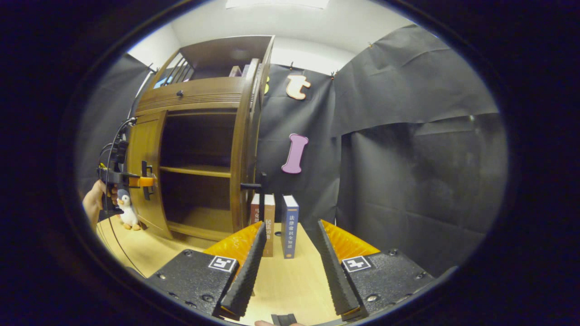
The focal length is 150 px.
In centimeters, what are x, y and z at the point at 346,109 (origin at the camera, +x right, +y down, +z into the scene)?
(39.9, -46.9, 92.9)

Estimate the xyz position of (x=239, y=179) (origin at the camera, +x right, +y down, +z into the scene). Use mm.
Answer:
(-60, 17, 159)

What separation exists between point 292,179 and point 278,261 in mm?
737

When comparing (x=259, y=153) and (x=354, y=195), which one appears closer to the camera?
(x=354, y=195)

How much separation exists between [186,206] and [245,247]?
82.2 centimetres

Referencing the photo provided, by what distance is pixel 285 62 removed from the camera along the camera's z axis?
1085 millimetres

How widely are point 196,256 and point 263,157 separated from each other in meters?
1.025

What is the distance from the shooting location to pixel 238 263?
0.067 metres

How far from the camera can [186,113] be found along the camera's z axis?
369 millimetres

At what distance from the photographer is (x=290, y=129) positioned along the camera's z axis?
1.092 metres

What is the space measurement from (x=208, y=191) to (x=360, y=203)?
34.24 inches

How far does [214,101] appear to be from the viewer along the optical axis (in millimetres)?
381

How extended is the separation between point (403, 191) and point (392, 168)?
141mm

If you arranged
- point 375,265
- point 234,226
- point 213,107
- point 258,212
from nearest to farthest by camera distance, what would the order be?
point 375,265 → point 234,226 → point 213,107 → point 258,212

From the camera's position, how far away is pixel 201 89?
0.369 meters

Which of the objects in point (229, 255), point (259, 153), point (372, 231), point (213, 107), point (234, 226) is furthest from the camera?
point (259, 153)

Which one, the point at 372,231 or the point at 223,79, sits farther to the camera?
the point at 372,231

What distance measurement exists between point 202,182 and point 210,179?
60 mm

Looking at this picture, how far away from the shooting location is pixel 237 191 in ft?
0.520

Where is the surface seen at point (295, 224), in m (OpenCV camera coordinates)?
(0.015, 0.237, 0.483)

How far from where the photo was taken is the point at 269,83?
1042 mm

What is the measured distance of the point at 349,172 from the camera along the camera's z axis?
0.949m

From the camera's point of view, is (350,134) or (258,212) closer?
(258,212)
